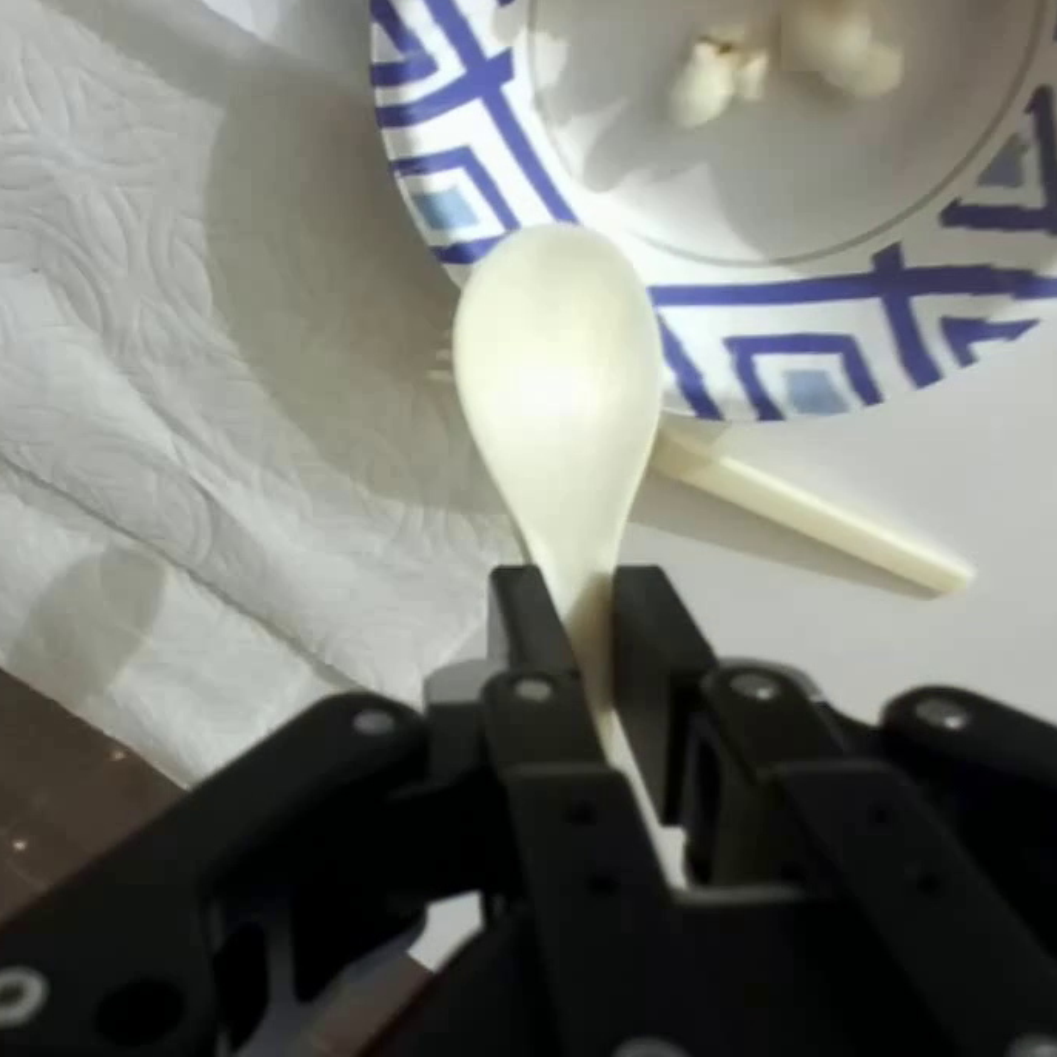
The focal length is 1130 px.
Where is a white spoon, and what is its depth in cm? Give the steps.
Position in the image: (564, 358)
Opposite edges: (537, 227), (605, 701)
Size in the image = sqrt((605 - 537)^2 + (701 - 227)^2) = 479 px
Real size: about 7.3 cm
Distance from the camera = focal length * real size / size in the image = 1130 * 7.3 / 479 = 17.2 cm
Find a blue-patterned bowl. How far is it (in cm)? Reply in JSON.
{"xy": [1005, 279], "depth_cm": 21.6}
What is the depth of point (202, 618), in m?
0.397
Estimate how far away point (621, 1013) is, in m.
0.073
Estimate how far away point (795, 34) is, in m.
0.234
